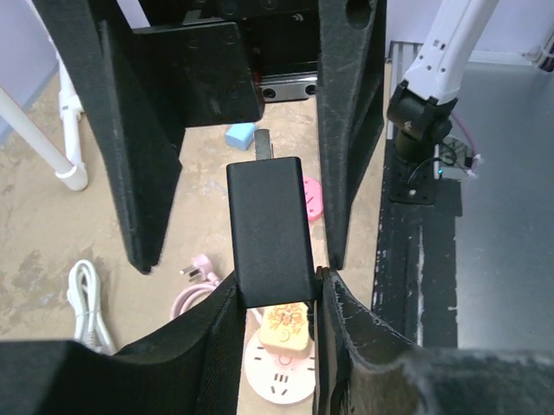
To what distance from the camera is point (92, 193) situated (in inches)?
25.63

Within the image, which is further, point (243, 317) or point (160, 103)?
point (160, 103)

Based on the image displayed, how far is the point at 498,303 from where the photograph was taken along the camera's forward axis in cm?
47.4

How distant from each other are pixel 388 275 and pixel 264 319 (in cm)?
19.8

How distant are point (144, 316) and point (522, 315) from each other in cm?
51.2

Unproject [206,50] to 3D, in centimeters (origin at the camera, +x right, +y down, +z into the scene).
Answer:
(-2.6, -6.0, 14.4)

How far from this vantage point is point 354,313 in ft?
0.308

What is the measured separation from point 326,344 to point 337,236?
0.105ft

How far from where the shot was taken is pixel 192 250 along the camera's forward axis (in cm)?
57.5

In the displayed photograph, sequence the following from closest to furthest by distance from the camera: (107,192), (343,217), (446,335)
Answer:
(343,217), (446,335), (107,192)

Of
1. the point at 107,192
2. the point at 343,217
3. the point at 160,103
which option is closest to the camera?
the point at 343,217

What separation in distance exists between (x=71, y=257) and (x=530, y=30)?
2.964 feet

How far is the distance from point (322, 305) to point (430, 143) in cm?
50.6

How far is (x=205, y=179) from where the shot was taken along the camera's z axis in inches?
25.25

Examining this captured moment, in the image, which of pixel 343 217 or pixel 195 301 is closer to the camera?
pixel 343 217

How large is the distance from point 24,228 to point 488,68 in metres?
0.886

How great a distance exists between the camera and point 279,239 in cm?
11.8

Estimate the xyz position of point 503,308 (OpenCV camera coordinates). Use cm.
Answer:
(30.2, 13.6, 47.0)

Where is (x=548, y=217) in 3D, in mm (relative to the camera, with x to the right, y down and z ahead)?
(411, 16, 529)

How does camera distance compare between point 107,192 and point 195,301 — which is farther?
point 107,192

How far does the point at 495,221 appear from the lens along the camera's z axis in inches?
21.11

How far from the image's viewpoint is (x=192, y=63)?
14.9cm

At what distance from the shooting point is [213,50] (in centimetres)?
14.4
